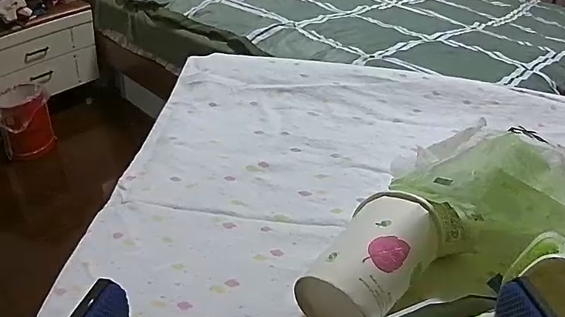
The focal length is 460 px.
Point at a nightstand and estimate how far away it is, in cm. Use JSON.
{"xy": [49, 52], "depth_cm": 171.0}
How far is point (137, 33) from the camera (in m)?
1.64
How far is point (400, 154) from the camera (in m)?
0.46
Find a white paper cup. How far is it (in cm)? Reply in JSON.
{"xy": [366, 269], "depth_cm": 25.4}
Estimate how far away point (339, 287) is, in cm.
24.5
